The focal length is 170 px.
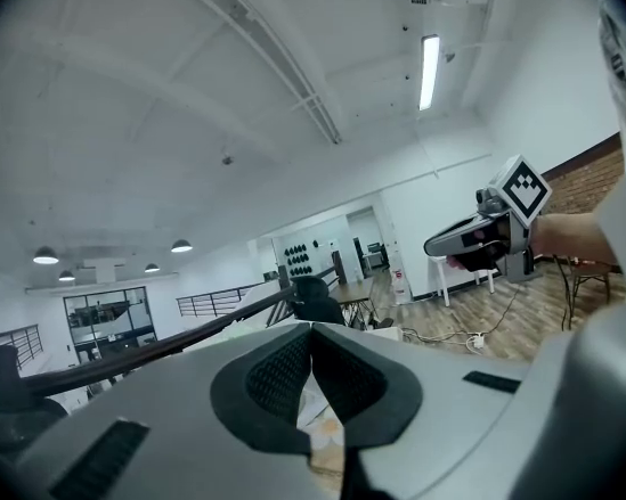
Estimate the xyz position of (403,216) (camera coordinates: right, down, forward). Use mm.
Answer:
(1718, -613, 3044)

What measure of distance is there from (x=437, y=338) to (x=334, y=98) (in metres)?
3.653

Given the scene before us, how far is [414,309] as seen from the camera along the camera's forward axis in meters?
2.674

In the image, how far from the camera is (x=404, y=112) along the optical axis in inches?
104.29

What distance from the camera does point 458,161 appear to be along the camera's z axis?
2460 mm

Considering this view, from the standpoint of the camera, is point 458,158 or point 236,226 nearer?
point 458,158

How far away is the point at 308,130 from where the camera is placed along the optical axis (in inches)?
112.85

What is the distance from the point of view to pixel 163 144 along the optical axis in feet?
6.522

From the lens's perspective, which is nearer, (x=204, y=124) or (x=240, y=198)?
(x=204, y=124)

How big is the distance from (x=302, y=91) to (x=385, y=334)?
3003mm

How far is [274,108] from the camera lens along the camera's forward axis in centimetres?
218.2

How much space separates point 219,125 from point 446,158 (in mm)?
4013

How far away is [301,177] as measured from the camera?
3.579 meters

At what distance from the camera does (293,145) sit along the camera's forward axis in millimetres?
3243

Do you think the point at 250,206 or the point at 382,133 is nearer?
the point at 382,133

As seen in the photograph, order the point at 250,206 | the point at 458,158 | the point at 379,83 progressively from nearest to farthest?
1. the point at 379,83
2. the point at 458,158
3. the point at 250,206

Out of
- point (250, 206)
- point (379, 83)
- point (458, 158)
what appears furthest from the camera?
point (250, 206)

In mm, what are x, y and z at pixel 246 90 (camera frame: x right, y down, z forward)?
(-904, -2177, 1719)

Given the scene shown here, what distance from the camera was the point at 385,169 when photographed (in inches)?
117.78

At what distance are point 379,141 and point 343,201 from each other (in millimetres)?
1436

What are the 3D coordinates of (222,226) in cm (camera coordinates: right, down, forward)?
(-249.5, -64.2, 441.6)

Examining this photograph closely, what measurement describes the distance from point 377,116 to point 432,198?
6.373 feet

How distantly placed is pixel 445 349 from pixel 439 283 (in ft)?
5.550
